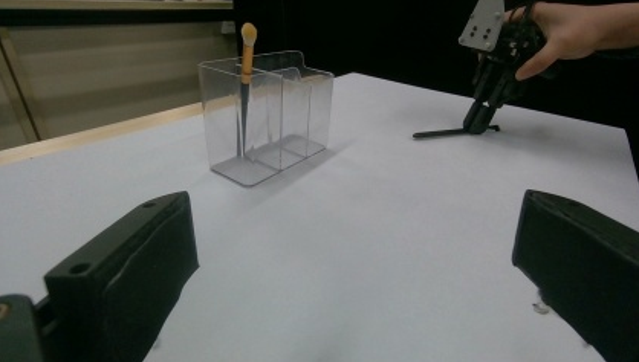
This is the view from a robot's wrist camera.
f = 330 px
farther from viewpoint point (x=370, y=83) vs point (x=77, y=69): point (x=77, y=69)
point (x=376, y=167) depth estimate: 0.358 metres
viewer distance to point (x=275, y=42): 1.489 metres
point (x=51, y=222) observed depth: 0.242 metres
point (x=37, y=106) or point (x=95, y=284) farther away: point (x=37, y=106)
